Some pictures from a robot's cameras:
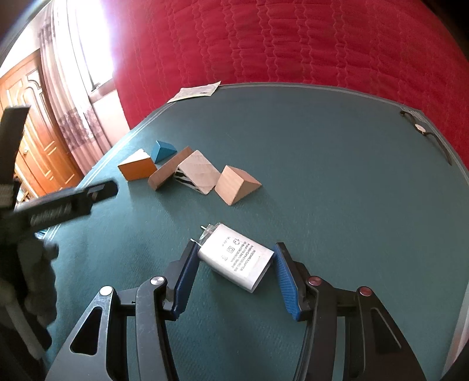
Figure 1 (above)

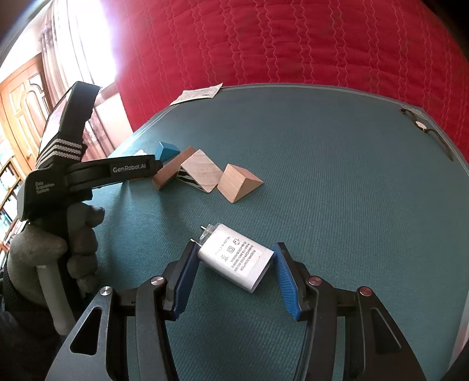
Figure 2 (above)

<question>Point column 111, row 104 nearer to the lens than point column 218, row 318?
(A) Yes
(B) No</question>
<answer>B</answer>
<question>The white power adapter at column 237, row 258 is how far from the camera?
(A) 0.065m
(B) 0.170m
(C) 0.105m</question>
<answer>C</answer>
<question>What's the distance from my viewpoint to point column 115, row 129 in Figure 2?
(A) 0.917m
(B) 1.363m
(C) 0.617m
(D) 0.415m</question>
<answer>B</answer>
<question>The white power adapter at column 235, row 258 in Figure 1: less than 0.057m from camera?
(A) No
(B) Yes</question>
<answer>A</answer>
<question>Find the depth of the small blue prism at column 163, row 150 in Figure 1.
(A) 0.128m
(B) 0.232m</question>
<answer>B</answer>
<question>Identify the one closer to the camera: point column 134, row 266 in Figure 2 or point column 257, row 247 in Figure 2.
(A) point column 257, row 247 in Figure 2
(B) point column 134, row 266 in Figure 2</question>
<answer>A</answer>
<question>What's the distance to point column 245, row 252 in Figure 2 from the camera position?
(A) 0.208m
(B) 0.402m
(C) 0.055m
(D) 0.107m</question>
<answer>D</answer>
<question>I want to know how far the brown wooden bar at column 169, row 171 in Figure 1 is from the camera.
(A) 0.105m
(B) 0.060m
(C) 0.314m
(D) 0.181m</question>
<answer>D</answer>
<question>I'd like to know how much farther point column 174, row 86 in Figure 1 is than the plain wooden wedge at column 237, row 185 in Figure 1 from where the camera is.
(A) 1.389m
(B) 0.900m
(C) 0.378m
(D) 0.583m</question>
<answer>C</answer>
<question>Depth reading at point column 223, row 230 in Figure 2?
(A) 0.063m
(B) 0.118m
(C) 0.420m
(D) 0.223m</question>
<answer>B</answer>
